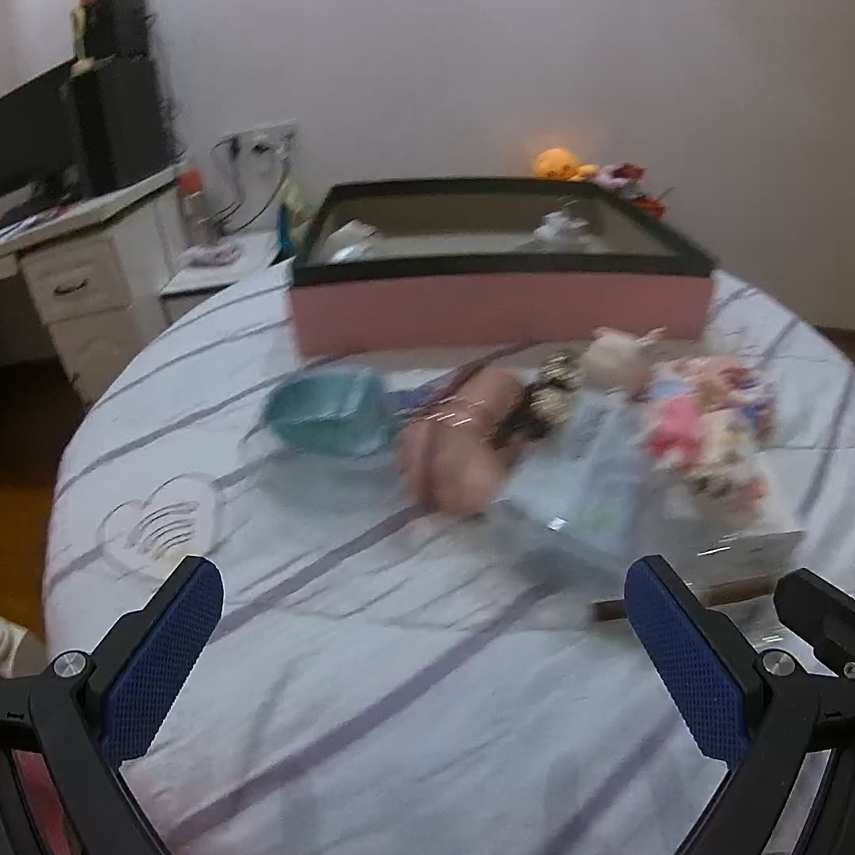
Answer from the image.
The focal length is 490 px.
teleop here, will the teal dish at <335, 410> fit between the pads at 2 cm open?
No.
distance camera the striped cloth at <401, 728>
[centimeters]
12.1 cm.
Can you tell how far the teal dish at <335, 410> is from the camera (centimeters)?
17.5 cm.
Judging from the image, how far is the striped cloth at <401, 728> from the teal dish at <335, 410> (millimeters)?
110 mm.
